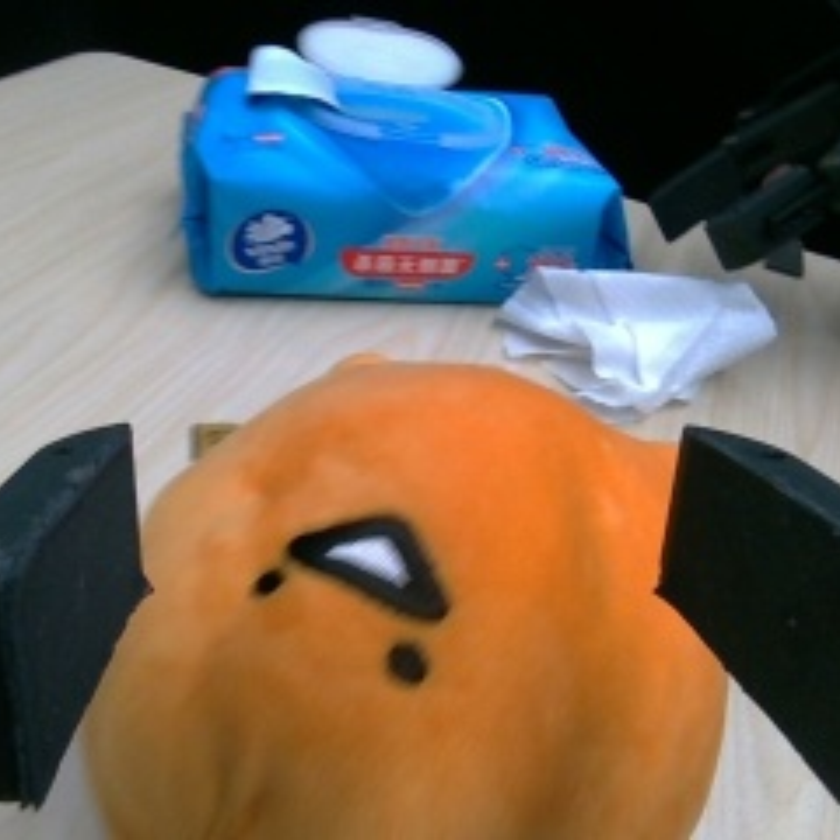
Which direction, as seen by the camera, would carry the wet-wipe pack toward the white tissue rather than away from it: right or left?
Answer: Right.
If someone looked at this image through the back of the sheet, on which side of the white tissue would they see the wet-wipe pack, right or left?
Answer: Right.
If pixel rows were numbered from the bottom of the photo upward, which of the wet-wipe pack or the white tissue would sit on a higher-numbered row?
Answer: The wet-wipe pack.
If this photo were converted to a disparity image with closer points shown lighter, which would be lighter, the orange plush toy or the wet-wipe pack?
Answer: The orange plush toy.
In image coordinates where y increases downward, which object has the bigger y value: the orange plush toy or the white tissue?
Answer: The orange plush toy.
